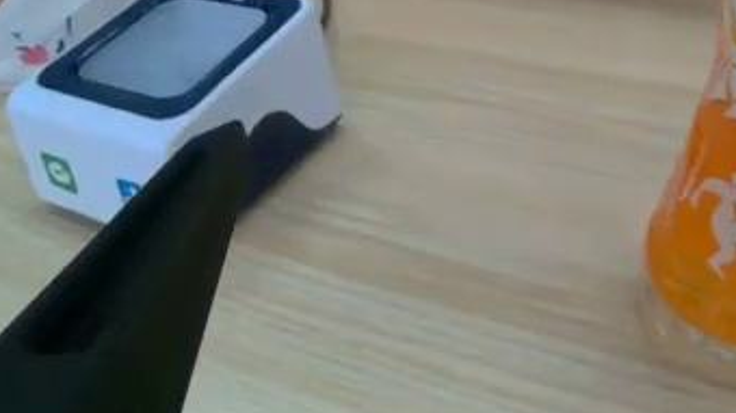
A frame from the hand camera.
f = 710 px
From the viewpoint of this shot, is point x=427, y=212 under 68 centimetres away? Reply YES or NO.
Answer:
YES
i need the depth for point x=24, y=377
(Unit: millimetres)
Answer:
It's about 78 millimetres away.
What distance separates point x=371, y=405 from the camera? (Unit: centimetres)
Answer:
It's 25.4 centimetres away.
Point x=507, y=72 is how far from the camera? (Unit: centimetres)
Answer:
The depth is 39.0 centimetres.
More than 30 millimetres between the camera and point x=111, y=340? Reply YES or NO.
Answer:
YES
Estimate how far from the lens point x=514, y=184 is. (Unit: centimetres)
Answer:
Estimated at 32.2 centimetres.
